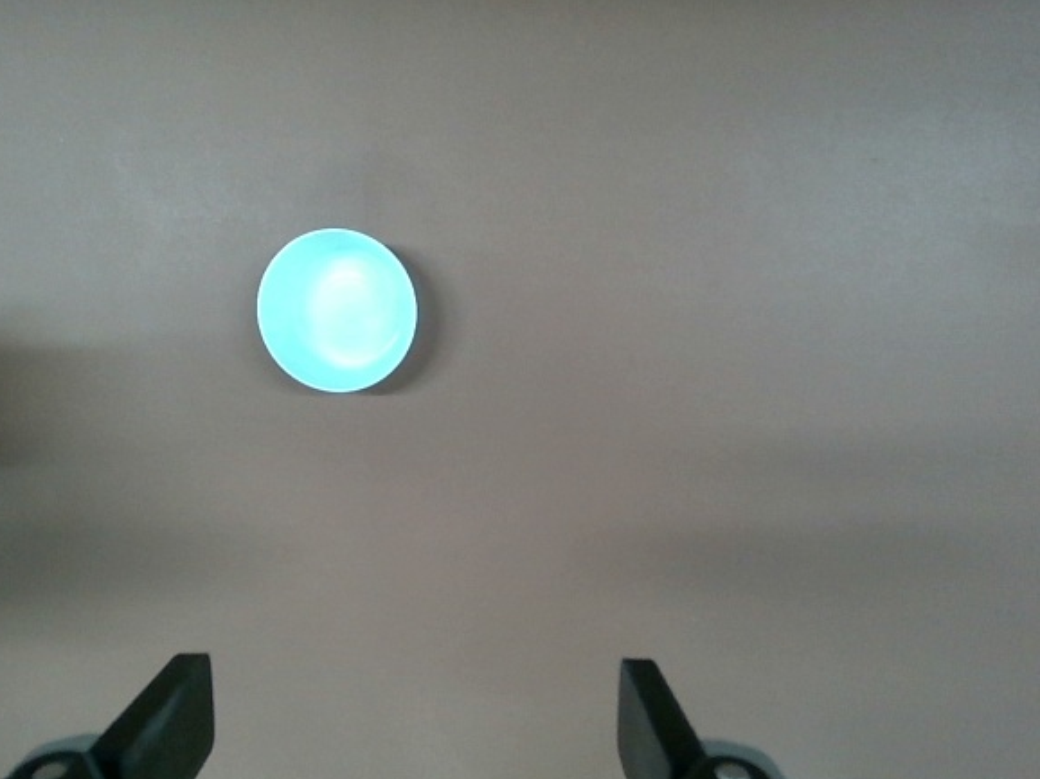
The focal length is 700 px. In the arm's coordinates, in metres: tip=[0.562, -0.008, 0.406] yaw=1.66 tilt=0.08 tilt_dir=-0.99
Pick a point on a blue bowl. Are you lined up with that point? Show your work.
Blue bowl: pixel (335, 310)
Where the gripper would land: (486, 417)
Error right in the picture ≈ -0.117 m
Error up in the picture ≈ 0.087 m
Picture right, in the arm's axes = (cos(yaw), sin(yaw)) = (cos(1.66), sin(1.66)) = (-0.089, 0.996)
Picture up, in the arm's axes = (-sin(yaw), cos(yaw)) = (-0.996, -0.089)
Move = error right · picture right + error up · picture up = -0.117 · (-0.089, 0.996) + 0.087 · (-0.996, -0.089) = (-0.076, -0.124) m
New position = tip + move = (0.562, -0.008) + (-0.076, -0.124) = (0.486, -0.132) m
Distance to move = √((-0.076)² + (-0.124)²) = 0.145 m
Lined up (within 0.02 m)? 0.145 ≥ 0.02, so no
